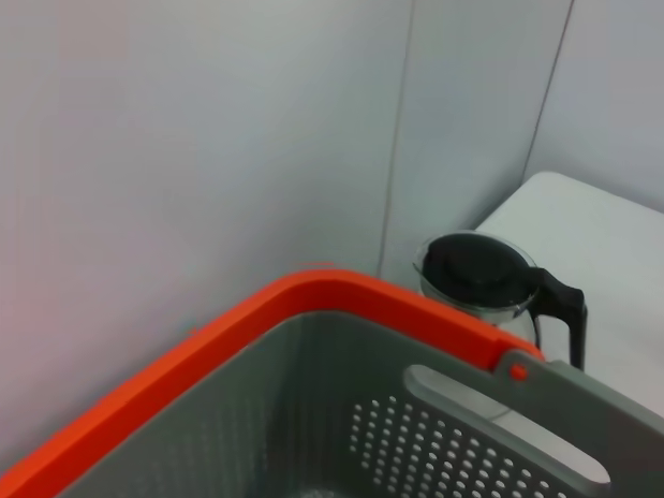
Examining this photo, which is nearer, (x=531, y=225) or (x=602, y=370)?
(x=602, y=370)

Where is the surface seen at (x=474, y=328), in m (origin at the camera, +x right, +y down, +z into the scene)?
(0.072, 0.040, 0.329)

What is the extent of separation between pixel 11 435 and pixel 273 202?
177 mm

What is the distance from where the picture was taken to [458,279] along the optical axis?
469 mm

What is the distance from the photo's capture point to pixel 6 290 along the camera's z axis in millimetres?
258

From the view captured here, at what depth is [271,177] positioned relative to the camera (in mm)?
367

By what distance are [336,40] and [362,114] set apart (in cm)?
6.8

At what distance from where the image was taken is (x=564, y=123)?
0.800 metres

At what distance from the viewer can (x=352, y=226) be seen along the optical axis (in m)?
0.480

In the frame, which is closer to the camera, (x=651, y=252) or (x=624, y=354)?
(x=624, y=354)

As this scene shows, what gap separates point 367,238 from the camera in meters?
0.509

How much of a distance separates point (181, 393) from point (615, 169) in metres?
0.651

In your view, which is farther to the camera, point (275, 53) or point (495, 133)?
point (495, 133)

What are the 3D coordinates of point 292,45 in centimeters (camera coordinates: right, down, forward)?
(-2.0, -10.3, 33.2)

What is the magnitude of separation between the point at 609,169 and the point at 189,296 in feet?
2.015

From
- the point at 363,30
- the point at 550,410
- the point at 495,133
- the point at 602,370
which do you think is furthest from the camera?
the point at 495,133

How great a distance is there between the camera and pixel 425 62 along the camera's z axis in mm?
466

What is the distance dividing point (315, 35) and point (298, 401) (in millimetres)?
213

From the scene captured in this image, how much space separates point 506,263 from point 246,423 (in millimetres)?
229

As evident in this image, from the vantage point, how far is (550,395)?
318 millimetres

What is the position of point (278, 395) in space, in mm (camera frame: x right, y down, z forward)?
(-32, 87, 385)

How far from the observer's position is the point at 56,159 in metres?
0.250

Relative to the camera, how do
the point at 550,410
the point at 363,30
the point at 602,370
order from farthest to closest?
1. the point at 602,370
2. the point at 363,30
3. the point at 550,410
